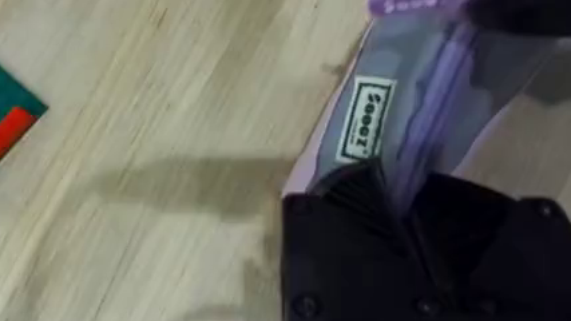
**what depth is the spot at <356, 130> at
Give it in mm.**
196 mm, roughly.

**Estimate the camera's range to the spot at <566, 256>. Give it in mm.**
It's about 143 mm away.

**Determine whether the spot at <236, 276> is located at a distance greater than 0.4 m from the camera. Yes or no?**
No

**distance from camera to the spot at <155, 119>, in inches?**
Its depth is about 10.4 in.

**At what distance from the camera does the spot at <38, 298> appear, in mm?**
The depth is 250 mm.

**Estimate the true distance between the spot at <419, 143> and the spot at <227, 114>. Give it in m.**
0.119 m or so.

